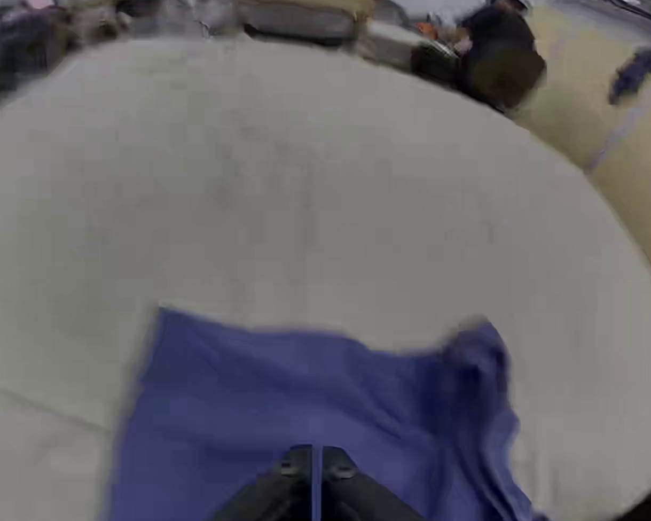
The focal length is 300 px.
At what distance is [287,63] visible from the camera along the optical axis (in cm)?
61.4

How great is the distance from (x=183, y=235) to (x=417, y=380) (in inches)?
8.92

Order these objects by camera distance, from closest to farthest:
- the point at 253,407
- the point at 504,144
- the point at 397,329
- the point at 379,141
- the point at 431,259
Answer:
the point at 253,407 → the point at 397,329 → the point at 431,259 → the point at 379,141 → the point at 504,144

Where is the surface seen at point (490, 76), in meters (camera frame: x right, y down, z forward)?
(0.798, -0.951, 1.214)

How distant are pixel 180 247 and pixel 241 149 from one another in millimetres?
161

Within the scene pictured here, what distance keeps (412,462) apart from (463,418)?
0.054m

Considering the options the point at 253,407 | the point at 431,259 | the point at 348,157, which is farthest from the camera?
the point at 348,157

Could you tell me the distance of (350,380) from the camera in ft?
0.648

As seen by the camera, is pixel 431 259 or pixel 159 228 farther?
pixel 431 259

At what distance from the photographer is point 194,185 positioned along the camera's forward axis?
0.951 feet

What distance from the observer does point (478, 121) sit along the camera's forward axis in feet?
2.205

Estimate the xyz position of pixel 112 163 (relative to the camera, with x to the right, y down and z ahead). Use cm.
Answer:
(-24.5, -12.4, 29.3)

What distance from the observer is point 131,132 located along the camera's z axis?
1.108 feet

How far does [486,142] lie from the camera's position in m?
0.577

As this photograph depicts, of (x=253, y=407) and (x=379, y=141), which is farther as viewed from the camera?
(x=379, y=141)

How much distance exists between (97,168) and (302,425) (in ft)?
1.160

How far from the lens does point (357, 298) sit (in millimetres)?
243

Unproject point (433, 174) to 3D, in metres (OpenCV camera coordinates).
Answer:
(0.150, -0.125, 0.405)

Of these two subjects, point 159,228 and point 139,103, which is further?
point 139,103

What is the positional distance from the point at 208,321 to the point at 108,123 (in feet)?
1.223

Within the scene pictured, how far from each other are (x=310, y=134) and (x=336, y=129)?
0.049 m

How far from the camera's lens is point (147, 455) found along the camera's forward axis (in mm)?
142

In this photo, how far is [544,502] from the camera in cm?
15.6
